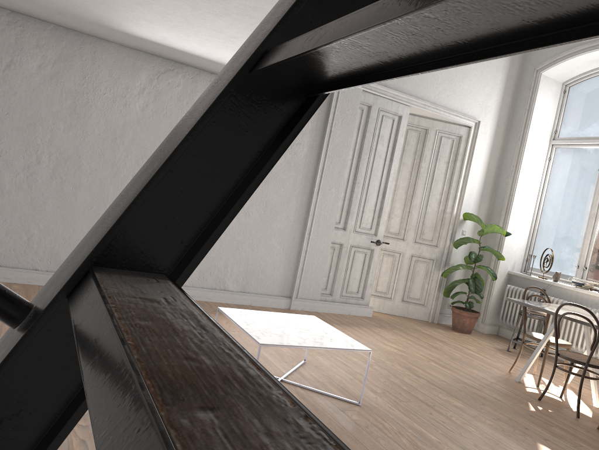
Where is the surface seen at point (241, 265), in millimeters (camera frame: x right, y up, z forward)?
(-667, -412, 6004)

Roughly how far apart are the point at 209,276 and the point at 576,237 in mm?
4868

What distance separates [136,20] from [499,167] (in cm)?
553

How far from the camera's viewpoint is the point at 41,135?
491 centimetres

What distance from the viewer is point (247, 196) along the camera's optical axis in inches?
18.4

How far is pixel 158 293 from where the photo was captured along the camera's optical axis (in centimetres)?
39

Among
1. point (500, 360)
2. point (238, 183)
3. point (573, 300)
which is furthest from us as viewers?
point (573, 300)

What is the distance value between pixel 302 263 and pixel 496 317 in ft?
10.3

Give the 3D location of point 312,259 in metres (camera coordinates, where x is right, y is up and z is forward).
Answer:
(0.16, -0.37, 6.41)

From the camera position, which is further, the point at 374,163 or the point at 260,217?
the point at 374,163

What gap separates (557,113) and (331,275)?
160 inches

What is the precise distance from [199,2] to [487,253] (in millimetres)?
5666

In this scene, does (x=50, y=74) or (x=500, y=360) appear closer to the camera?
(x=50, y=74)

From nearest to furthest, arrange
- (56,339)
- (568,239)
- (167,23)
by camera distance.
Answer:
(56,339), (167,23), (568,239)

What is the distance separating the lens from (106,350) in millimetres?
268

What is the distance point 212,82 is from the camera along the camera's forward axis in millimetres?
513

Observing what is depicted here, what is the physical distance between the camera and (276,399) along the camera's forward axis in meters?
0.23

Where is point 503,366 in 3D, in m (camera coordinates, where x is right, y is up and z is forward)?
(2.21, -1.48, 5.61)

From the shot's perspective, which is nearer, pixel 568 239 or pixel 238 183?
pixel 238 183

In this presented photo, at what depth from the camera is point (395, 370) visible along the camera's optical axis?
181 inches

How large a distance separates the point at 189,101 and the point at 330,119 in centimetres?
171

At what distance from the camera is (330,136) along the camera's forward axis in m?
6.28

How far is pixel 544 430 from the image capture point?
3.82 meters
